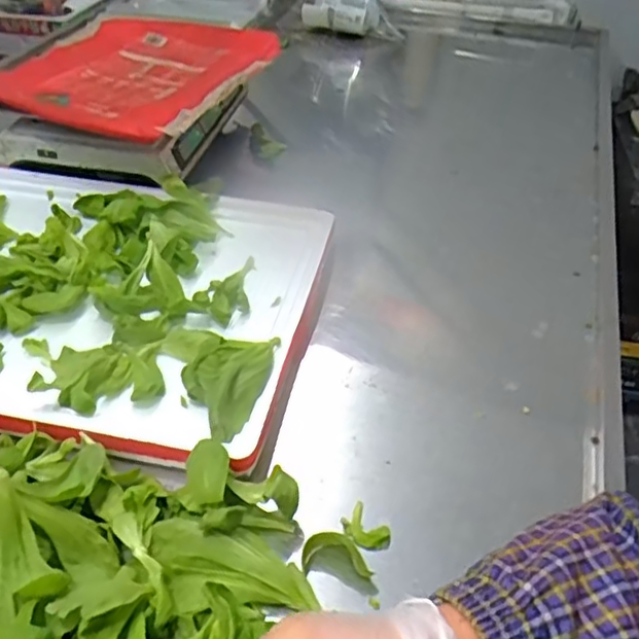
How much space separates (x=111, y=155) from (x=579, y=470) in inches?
26.29

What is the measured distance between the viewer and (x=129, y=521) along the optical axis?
49.7cm

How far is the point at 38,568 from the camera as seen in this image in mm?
427

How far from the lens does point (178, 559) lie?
1.620ft

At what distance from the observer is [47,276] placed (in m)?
0.691

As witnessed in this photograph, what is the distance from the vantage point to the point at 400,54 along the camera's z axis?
1.470 meters

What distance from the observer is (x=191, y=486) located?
525 mm

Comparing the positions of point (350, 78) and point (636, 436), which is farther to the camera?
point (636, 436)

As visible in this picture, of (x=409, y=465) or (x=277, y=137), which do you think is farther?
(x=277, y=137)

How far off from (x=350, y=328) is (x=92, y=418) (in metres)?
1.809

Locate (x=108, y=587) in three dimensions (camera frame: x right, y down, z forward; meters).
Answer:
(-0.140, 0.178, 0.435)

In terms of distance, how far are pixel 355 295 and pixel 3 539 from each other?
6.334 feet

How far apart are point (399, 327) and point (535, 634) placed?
209.2 cm

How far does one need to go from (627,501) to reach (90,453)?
0.401m

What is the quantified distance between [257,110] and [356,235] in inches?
20.30

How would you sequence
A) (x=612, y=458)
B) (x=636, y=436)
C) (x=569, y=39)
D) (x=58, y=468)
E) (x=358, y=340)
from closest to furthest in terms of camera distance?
(x=58, y=468), (x=612, y=458), (x=569, y=39), (x=636, y=436), (x=358, y=340)

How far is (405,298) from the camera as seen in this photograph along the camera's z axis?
2.300 metres

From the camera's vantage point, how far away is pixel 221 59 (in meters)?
1.003

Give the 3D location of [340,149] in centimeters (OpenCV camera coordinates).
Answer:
(5.6, -46.1, 177.9)

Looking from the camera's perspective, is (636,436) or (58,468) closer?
(58,468)

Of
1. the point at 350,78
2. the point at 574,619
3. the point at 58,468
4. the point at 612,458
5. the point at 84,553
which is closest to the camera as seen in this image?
the point at 574,619

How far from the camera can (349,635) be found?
29.2cm

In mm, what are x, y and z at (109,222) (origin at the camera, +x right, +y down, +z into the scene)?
(-251, -116, 779)
